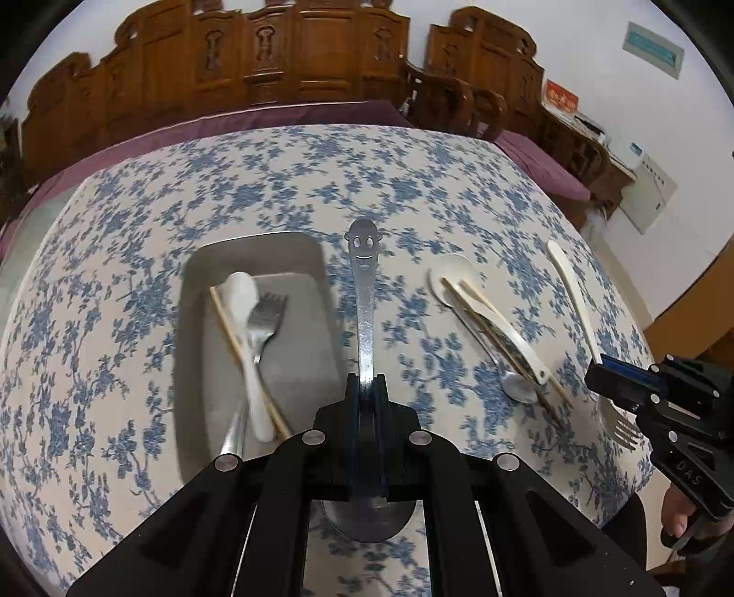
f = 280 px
Seen from the camera, pixel (x=519, y=328) lies at a depth of 28 centimeters.
Pixel (x=261, y=345) sits 22 centimeters from the camera.
Straight-line distance, pixel (x=525, y=191) to pixel (x=197, y=433): 65 centimeters.
The depth at pixel (x=197, y=433) is 17 centimeters.
The distance separating pixel (x=602, y=227) and pixel (x=519, y=328) is roughly 170 centimeters.
Compared with pixel (x=438, y=267), pixel (x=525, y=191) is farther from the lens by 20 centimeters.
The estimated depth of pixel (x=602, y=227) from the camera is 124 centimeters.
